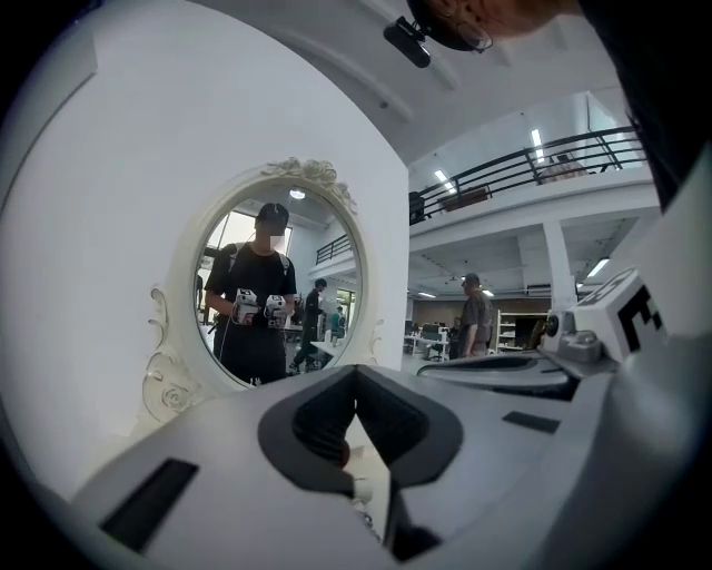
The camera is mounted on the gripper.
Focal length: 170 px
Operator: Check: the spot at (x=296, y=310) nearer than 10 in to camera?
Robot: no
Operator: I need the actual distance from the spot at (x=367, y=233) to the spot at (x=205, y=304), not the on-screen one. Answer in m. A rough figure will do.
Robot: I get 0.49 m.
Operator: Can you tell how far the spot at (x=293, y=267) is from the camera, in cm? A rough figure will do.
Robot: I'd estimate 43 cm.
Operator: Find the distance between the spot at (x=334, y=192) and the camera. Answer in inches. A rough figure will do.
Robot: About 18 in from the camera.
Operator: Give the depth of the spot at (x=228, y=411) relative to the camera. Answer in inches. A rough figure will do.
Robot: Its depth is about 2 in.
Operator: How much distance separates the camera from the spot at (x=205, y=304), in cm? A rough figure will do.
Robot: Maybe 29 cm.
